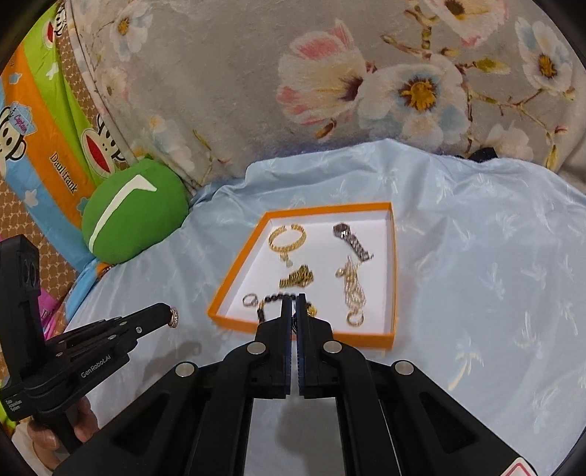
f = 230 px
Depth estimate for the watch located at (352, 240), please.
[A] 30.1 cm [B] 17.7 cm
[A] 30.1 cm
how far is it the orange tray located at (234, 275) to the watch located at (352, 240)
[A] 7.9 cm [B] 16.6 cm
[B] 16.6 cm
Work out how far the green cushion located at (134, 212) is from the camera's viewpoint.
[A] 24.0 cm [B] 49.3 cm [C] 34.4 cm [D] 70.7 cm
[B] 49.3 cm
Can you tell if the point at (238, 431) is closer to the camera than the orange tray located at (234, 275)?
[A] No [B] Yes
[B] Yes
